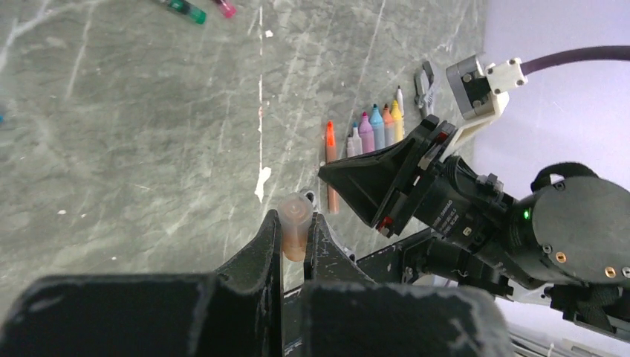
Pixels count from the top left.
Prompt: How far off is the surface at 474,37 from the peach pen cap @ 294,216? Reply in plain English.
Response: Measured in 3D, the distance from the peach pen cap @ 294,216 to the surface at 474,37 is 690 millimetres.

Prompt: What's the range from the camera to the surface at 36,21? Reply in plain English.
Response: Looking through the camera, the surface at 36,21 is about 174 millimetres away.

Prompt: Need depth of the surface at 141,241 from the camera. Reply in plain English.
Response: The range from the camera to the surface at 141,241 is 228 millimetres.

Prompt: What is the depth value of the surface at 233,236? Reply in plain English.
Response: In this image, the depth of the surface at 233,236 is roughly 285 millimetres.

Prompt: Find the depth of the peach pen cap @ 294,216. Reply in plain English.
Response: Looking through the camera, the peach pen cap @ 294,216 is about 120 millimetres away.

